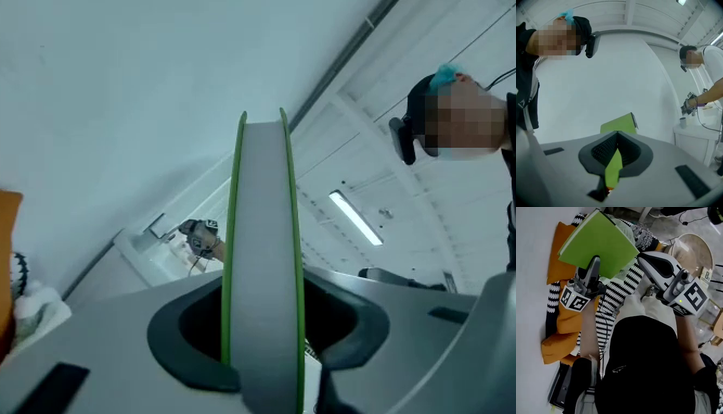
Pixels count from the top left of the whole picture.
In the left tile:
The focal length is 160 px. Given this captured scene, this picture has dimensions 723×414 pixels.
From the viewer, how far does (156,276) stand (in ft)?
2.10

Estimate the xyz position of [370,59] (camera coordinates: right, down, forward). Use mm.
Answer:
(1001, -1287, 911)

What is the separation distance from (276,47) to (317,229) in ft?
12.28

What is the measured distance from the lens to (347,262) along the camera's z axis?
12.937 ft

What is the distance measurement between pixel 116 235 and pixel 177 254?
890 mm

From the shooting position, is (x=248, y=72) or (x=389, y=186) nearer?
(x=248, y=72)

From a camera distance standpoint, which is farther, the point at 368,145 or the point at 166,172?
the point at 368,145

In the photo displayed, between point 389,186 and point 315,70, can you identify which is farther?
point 389,186

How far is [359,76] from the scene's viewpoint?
43.44 inches

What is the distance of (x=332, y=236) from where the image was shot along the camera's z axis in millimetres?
3175

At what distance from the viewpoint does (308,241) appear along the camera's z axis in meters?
4.59

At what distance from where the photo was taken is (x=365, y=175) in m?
1.89

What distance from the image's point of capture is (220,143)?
2.647 feet

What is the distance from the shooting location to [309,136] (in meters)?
2.06

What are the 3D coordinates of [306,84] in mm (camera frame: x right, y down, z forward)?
(384, -974, 1054)

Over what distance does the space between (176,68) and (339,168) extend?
230.8cm

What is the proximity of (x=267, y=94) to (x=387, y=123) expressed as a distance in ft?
4.63
